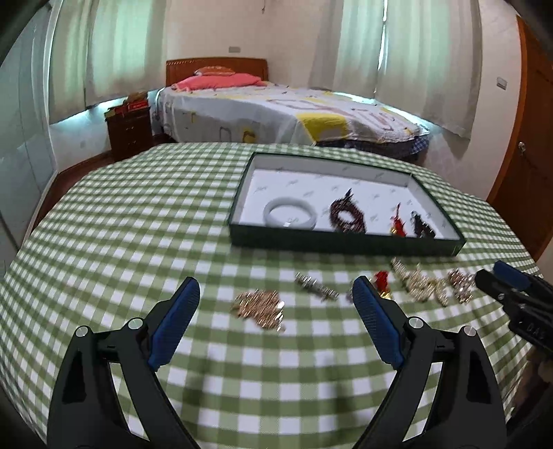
(1) Find the depth of pixel (245, 212). Use a full sentence.
Solution: The image puts pixel (245, 212) at a depth of 28.3 cm.
(2) What is the distance between the camera and pixel (420, 93)? Use a full sentence.
Solution: In this image, the depth of pixel (420, 93) is roughly 113.3 cm.
(3) pixel (308, 195) vs pixel (252, 287), which is further away
Use a full sentence.
Solution: Between pixel (308, 195) and pixel (252, 287), the greater distance from the camera belongs to pixel (308, 195).
(4) Tell me the distance between the camera and pixel (223, 377). Use a full sentence.
Solution: Pixel (223, 377) appears at a camera distance of 12.6 cm.
(5) Which is at less depth: pixel (410, 171) or pixel (412, 87)? Use a full sentence.
Solution: Of pixel (410, 171) and pixel (412, 87), the shallower in depth is pixel (410, 171).
(6) How far is it from pixel (412, 87) over to pixel (420, 93)? Use a full sentence.
Solution: The distance from pixel (412, 87) to pixel (420, 93) is 8.2 cm.
